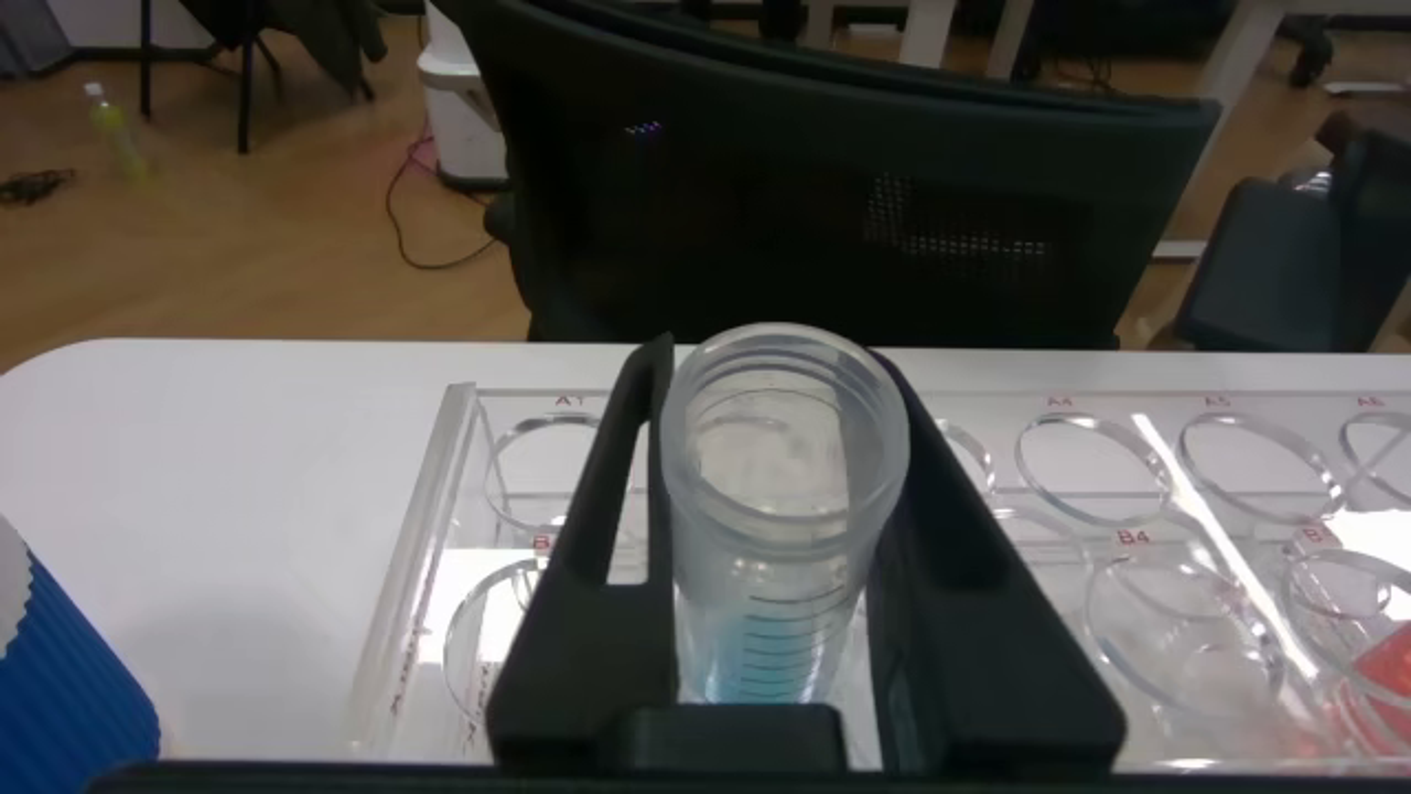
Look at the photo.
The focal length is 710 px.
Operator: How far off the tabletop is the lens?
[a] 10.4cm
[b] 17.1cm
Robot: [b]
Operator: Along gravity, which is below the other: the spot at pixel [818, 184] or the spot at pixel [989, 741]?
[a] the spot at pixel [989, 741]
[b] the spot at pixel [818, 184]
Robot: [b]
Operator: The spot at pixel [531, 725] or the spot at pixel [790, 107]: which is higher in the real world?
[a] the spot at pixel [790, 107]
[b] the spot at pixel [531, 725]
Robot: [b]
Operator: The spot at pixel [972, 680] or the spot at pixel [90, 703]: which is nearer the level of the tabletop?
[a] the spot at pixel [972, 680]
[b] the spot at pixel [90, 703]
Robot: [b]
